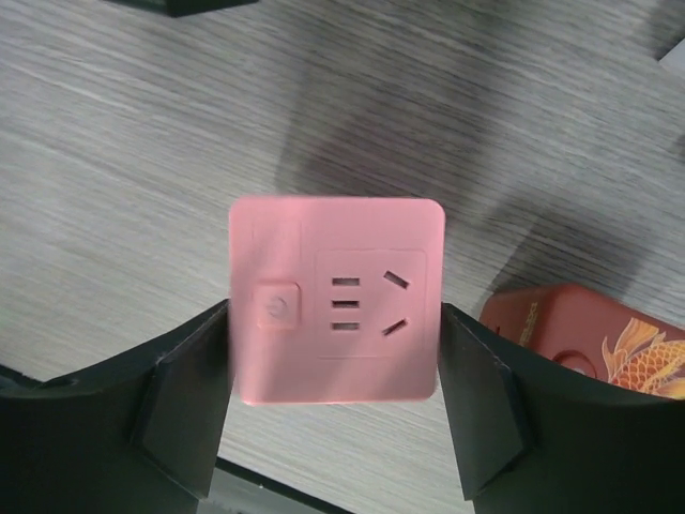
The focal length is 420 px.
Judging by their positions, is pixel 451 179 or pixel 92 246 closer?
pixel 451 179

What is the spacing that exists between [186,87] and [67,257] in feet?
0.456

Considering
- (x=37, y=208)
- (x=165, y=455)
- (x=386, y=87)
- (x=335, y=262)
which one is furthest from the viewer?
(x=37, y=208)

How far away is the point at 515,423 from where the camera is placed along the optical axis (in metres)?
0.076

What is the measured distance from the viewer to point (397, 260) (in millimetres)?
114

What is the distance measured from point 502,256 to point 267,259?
0.104 meters

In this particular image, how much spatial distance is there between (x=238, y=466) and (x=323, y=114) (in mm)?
300

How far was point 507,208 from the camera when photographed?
160mm

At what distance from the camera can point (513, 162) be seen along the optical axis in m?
0.150

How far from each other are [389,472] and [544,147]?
24.0 cm

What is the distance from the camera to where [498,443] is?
85mm

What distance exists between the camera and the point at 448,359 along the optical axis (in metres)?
0.124

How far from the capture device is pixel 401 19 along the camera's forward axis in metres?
0.132

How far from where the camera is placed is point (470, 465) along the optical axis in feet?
0.339

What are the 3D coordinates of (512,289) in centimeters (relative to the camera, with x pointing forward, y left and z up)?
(18.1, -7.3, -1.4)

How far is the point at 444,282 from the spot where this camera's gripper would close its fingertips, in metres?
0.061

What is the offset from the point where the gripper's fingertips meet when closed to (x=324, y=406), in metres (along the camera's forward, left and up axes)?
(0.111, 0.009, -0.075)

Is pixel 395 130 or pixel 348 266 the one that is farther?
pixel 395 130

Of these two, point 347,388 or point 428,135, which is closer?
point 347,388

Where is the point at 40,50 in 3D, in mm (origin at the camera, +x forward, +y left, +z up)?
(168, 123, 83)

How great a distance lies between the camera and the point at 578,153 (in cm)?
14.3

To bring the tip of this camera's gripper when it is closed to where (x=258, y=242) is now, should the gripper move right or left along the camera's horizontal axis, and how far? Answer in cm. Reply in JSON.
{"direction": "left", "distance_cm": 2.1}

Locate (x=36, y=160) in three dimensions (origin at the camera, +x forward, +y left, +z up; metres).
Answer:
(0.201, 0.149, 0.047)

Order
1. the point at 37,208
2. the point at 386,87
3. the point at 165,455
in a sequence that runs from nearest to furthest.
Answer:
1. the point at 165,455
2. the point at 386,87
3. the point at 37,208

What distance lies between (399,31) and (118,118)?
0.123m

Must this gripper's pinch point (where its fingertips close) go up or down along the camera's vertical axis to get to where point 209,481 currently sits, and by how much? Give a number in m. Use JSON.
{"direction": "down", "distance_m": 0.044}

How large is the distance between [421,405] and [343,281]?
0.505 feet
